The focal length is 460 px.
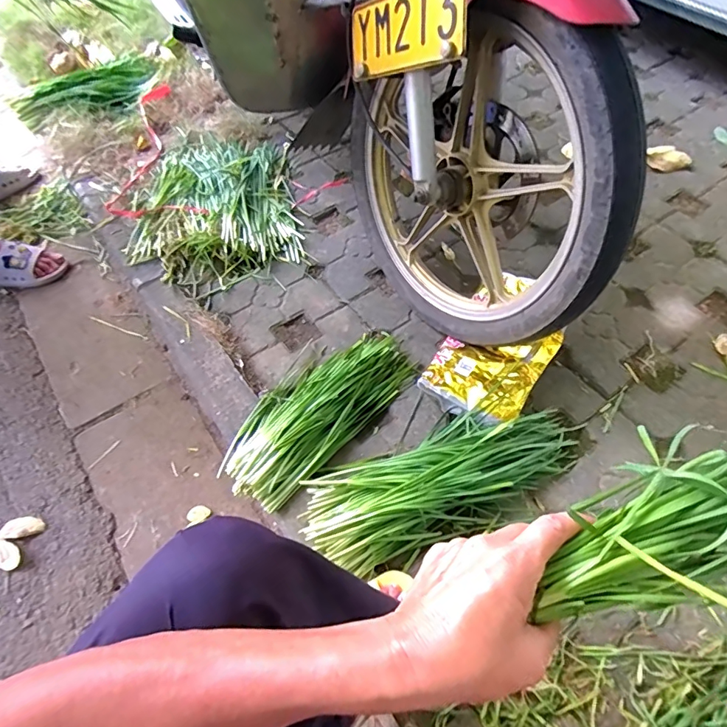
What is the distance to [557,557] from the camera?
10.38 inches

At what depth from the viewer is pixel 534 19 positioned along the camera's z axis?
0.549 m

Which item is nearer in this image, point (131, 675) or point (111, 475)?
point (131, 675)

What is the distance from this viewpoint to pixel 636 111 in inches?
20.94

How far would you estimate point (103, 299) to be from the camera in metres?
1.121

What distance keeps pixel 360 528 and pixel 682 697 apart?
46.5cm

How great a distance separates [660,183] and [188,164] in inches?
47.59

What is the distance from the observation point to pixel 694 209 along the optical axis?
1115 millimetres

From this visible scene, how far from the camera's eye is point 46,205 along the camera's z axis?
1.267 metres

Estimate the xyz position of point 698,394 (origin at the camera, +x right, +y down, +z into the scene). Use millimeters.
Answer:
(606, 57, 841)

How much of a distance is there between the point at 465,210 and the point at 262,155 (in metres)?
0.714

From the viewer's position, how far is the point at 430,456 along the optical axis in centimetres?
76.2

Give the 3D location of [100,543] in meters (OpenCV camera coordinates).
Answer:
(-0.461, 0.315, 0.816)

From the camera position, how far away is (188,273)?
3.430 feet

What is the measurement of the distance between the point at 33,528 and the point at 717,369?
50.12 inches

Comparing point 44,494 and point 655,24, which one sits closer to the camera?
point 44,494

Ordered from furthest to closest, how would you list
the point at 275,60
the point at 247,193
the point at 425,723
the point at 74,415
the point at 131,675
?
the point at 247,193 > the point at 74,415 > the point at 275,60 > the point at 425,723 > the point at 131,675

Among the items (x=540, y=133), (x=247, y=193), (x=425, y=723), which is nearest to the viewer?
(x=425, y=723)

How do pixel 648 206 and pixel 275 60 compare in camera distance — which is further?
pixel 648 206

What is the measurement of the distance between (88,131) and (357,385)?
112.6cm

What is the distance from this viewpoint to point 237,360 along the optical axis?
3.038 ft

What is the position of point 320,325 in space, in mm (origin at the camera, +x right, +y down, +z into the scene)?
(-91, -80, 984)

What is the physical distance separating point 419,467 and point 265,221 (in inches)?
27.34
